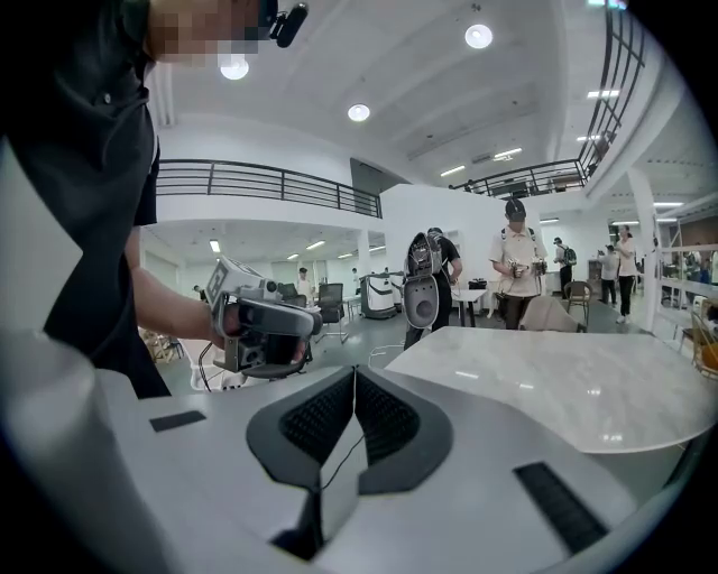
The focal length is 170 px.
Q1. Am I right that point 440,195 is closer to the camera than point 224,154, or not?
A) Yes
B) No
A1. B) No

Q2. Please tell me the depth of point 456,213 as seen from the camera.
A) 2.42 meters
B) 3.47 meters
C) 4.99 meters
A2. B) 3.47 meters

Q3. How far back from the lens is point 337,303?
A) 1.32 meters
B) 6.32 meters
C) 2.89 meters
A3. C) 2.89 meters

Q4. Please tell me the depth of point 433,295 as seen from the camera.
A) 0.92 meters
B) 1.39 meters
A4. B) 1.39 meters

